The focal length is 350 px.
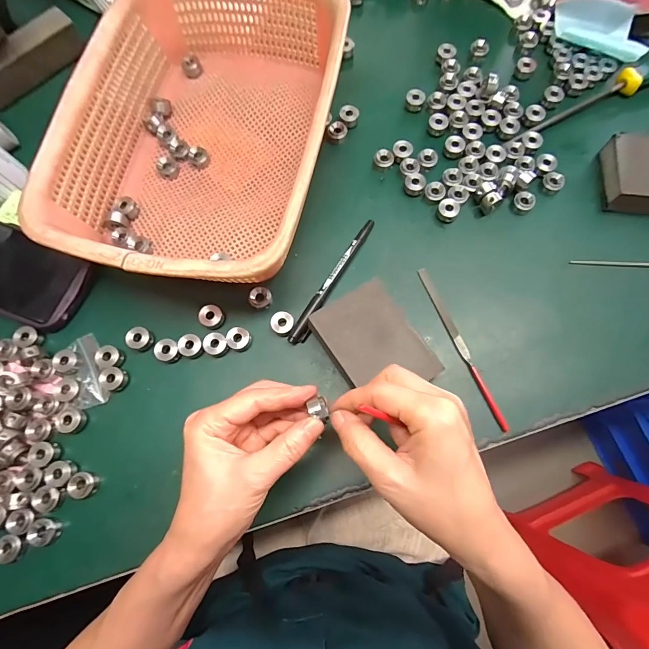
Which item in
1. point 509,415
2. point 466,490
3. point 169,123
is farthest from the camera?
point 169,123

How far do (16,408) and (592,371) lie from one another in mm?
480

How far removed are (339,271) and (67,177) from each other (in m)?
0.240

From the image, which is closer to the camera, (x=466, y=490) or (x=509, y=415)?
(x=466, y=490)

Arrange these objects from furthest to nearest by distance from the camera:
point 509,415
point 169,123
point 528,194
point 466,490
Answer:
point 169,123 > point 528,194 > point 509,415 > point 466,490

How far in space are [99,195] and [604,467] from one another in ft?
4.059

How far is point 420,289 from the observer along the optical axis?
0.322 meters

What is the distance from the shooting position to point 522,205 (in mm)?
335

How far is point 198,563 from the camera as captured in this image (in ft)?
0.654

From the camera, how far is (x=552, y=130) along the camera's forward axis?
362 millimetres

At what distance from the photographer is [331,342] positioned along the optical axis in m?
0.279

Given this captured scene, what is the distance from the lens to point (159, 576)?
0.654 feet

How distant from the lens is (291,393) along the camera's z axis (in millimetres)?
221

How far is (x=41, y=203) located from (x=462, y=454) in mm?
355

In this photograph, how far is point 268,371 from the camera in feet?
1.029

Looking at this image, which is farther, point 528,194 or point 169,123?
point 169,123

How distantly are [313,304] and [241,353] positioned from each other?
7.6 cm

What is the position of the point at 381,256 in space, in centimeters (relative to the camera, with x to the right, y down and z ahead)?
(5.5, -6.3, 33.9)

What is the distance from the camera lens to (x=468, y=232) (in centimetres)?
33.9

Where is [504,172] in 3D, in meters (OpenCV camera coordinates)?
(0.173, -0.144, 0.339)

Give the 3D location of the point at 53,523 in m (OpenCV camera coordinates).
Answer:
(-0.207, 0.154, 0.272)

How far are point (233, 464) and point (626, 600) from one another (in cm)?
67.0

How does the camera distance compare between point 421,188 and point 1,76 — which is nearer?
point 421,188
